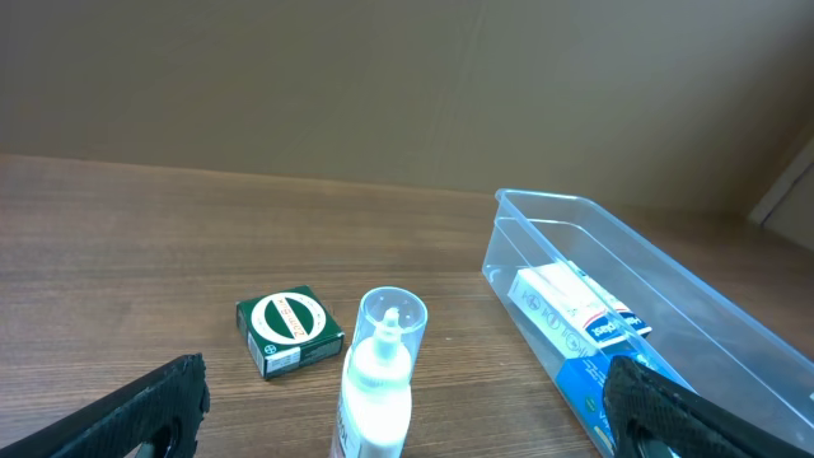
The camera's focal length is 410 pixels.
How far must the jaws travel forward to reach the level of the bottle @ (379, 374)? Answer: 5.9 centimetres
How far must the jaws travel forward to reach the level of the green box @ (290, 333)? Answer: 17.2 centimetres
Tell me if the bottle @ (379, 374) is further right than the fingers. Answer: nope
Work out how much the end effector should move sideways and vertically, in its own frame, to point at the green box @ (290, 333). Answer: 8.7 centimetres left, 13.3 centimetres down
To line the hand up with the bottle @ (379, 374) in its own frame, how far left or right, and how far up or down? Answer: 1.1 centimetres left, 6.0 centimetres down
